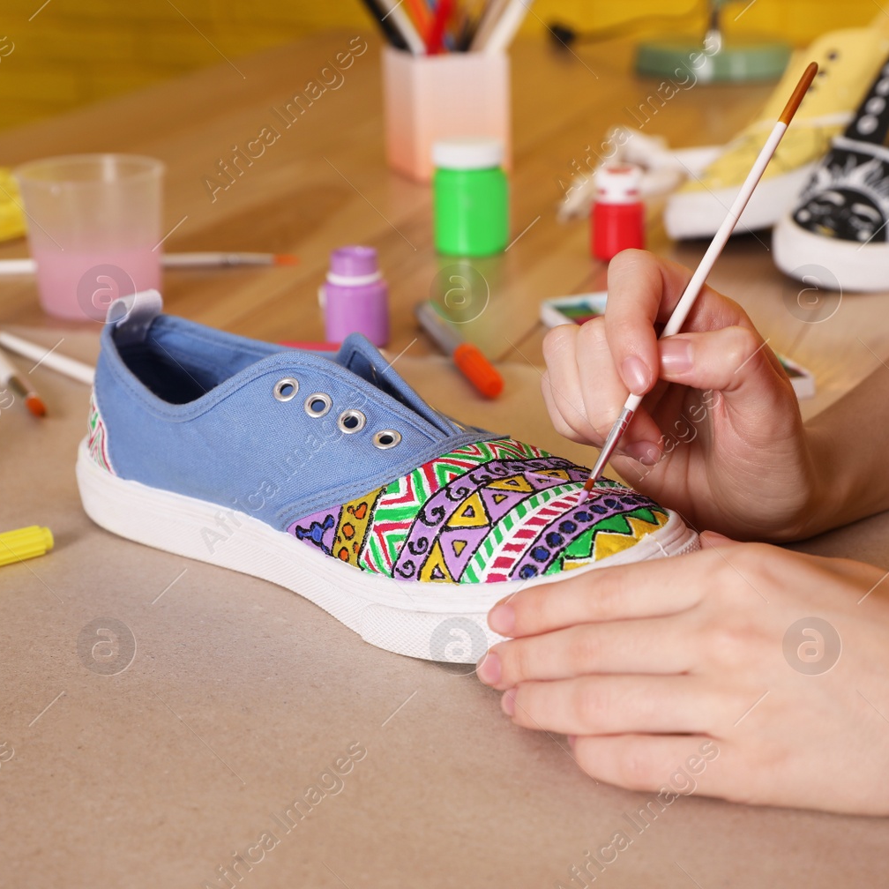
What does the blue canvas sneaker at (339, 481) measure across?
approx. 0.096 m
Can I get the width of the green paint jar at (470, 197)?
approx. 0.040 m
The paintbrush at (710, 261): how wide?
approx. 0.005 m
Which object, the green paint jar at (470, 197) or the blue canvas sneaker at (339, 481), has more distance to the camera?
the green paint jar
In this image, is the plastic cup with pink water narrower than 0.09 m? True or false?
true
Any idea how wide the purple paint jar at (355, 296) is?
approx. 0.030 m
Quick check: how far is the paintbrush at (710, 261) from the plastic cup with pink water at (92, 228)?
approx. 0.414 m
